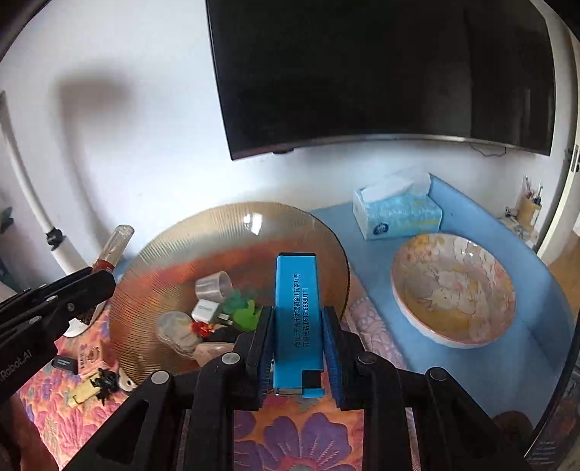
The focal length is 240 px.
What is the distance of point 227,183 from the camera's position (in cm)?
37.9

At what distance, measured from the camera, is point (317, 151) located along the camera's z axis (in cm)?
38.1

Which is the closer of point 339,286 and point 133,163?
point 339,286

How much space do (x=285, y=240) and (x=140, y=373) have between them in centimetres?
23.6

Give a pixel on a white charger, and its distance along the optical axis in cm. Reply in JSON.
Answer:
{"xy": [205, 309], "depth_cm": 24.2}

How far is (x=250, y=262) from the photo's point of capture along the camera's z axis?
1.086 feet

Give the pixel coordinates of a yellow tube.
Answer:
(84,393)

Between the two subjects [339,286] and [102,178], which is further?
[102,178]

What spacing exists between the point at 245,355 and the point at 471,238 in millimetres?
371

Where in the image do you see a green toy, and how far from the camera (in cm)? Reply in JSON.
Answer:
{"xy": [242, 310], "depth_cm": 23.6}

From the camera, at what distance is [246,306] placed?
0.795ft

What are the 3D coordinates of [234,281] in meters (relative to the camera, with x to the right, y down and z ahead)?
(-0.075, 0.062, 0.310)

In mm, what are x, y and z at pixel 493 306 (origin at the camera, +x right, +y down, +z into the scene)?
(269, 87, 214)

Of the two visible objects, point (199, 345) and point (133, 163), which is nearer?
point (199, 345)

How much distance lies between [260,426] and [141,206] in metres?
0.381

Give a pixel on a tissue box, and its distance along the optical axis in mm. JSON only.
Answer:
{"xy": [397, 209], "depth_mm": 331}

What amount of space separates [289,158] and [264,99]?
0.507ft

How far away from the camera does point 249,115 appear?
235 millimetres

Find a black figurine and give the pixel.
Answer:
(105, 385)

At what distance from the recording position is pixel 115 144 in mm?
283

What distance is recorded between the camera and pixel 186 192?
0.368 meters

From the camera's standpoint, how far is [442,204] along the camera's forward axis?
0.346 meters

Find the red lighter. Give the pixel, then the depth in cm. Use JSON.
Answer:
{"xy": [114, 245], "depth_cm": 12.9}
